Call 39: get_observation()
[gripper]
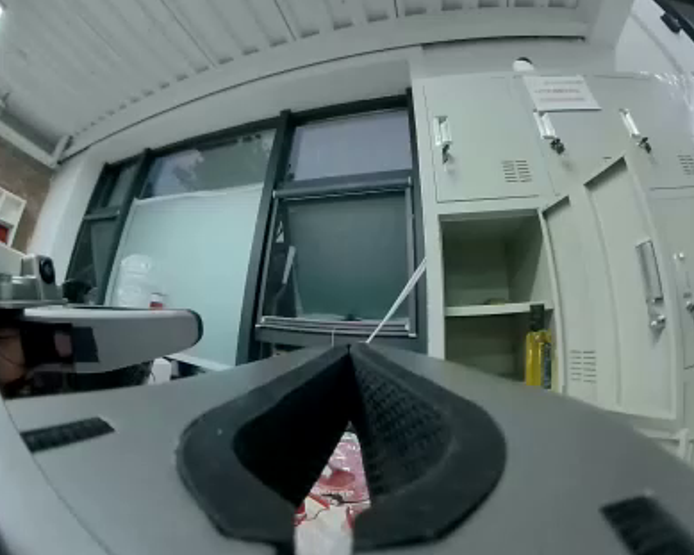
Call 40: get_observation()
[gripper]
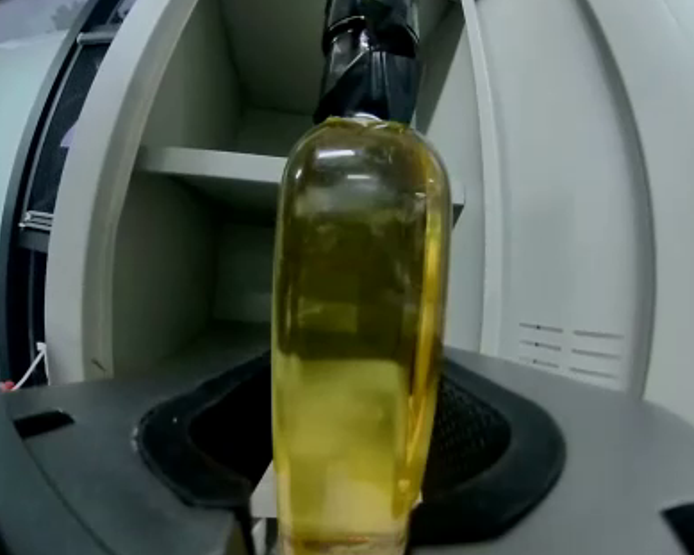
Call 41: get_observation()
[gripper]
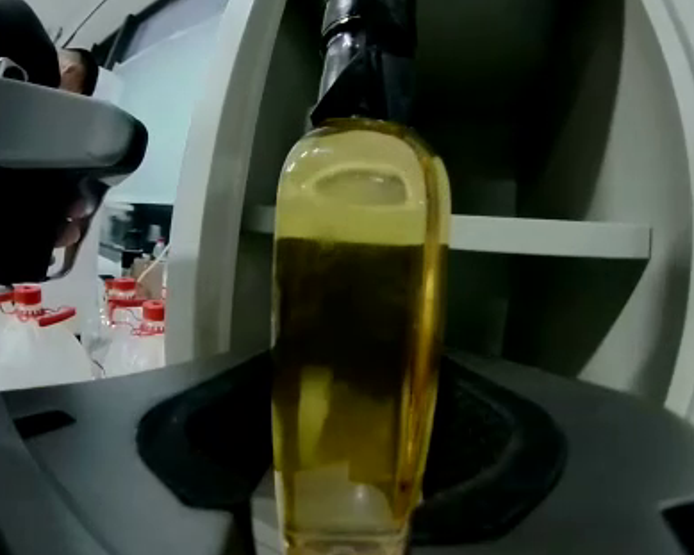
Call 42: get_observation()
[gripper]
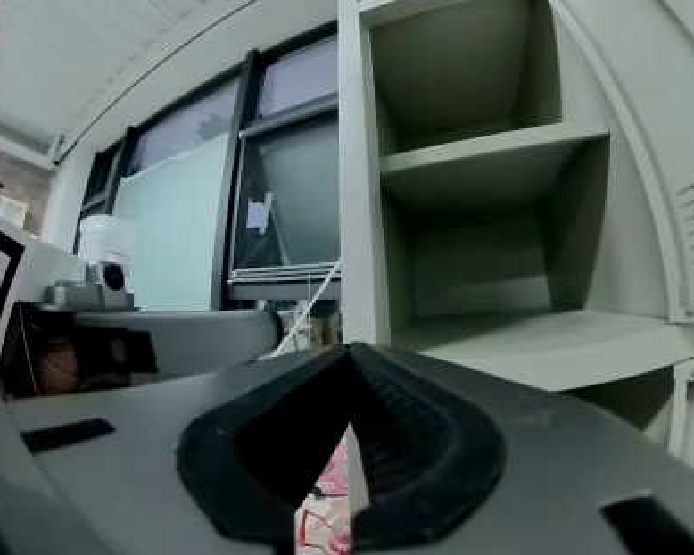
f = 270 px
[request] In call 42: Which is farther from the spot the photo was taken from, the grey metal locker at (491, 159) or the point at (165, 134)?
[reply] the point at (165, 134)
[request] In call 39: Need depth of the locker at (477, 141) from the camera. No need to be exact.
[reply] ~0.6 m
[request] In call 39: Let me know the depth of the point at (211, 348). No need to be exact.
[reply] ~1.6 m
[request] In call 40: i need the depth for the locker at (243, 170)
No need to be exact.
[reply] ~0.2 m
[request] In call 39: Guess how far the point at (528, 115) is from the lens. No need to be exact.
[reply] ~0.6 m
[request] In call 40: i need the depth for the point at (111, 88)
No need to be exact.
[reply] ~0.1 m
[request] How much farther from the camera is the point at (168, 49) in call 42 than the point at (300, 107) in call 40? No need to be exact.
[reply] 0.8 m
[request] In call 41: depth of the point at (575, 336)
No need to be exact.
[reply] ~0.2 m
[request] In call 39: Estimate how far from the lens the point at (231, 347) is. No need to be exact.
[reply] ~1.6 m
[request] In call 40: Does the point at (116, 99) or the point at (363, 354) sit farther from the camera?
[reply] the point at (116, 99)
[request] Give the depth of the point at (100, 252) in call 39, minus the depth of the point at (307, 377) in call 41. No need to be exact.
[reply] 2.1 m
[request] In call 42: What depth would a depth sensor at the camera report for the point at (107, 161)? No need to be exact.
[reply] ~2.4 m
